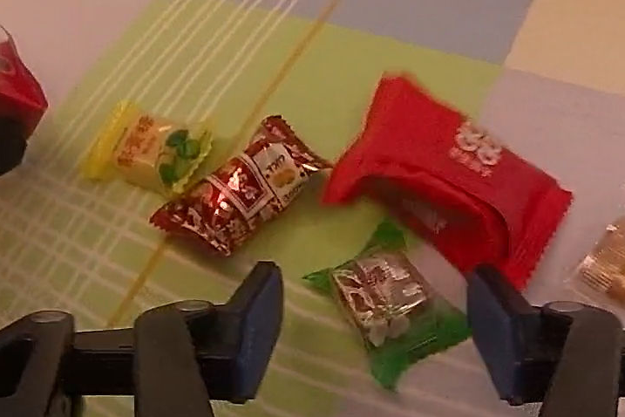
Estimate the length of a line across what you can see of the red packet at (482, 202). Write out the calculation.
Actual size ≈ 6.0 cm
Edge pixels: (360, 136), (549, 239)
Size in the image = √((549 - 360)² + (239 - 136)²) = 215 px
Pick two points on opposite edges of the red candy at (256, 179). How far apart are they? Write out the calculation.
Actual size ≈ 4.4 cm
Edge pixels: (188, 237), (302, 141)
Size in the image = √((302 - 188)² + (237 - 141)²) = 149 px
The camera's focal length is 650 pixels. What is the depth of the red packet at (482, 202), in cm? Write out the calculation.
Depth = focal length × actual size / size in the image = 650 × 6.0 / 215 = 18.1 cm
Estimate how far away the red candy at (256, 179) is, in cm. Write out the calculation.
Depth = focal length × actual size / size in the image = 650 × 4.4 / 149 = 19.2 cm
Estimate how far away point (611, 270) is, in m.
0.16
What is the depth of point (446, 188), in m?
0.17
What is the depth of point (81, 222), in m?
0.20
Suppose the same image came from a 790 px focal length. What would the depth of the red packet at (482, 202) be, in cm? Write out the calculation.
Depth = focal length × actual size / size in the image = 790 × 6.0 / 215 = 22.0 cm
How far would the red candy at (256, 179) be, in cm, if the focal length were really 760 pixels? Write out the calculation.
Depth = focal length × actual size / size in the image = 760 × 4.4 / 149 = 22.4 cm
